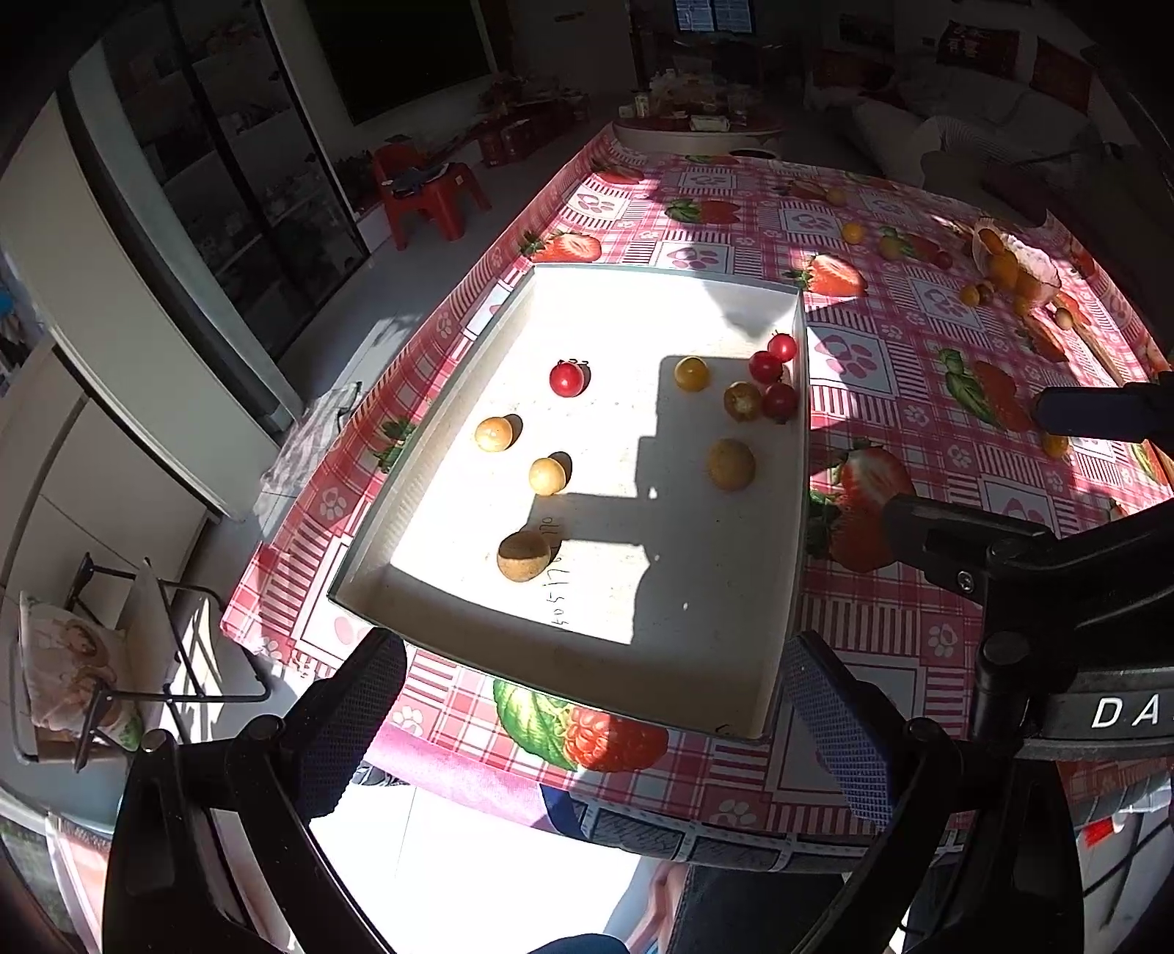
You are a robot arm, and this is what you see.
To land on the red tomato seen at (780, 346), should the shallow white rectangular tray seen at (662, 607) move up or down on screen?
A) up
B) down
A)
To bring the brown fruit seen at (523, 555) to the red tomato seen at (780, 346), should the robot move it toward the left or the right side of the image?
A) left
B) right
B)
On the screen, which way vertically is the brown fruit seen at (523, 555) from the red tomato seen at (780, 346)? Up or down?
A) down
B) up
A)
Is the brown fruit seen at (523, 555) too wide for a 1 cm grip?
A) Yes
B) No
A)
